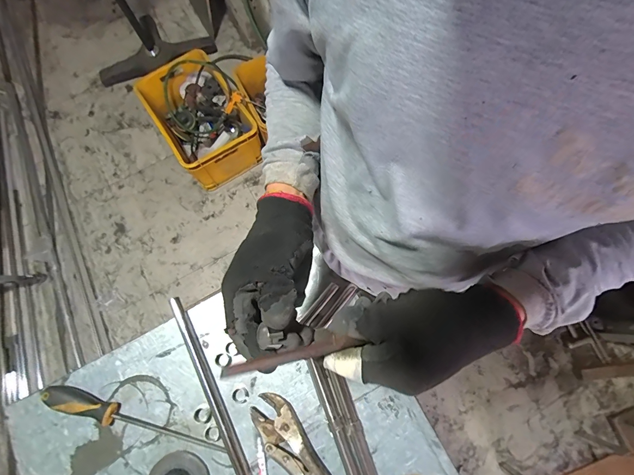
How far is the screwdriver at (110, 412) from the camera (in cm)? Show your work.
Opposite edges: (41, 391), (226, 450)
Physical size parallel to the image plane ≈ 30.2 cm
Apparent size = √((226 − 41)² + (450 − 391)²) = 194 px
Focal length ≈ 310 px
Distance = focal length × physical size ÷ apparent size = 310 × 30.2 ÷ 194 = 48.3 cm
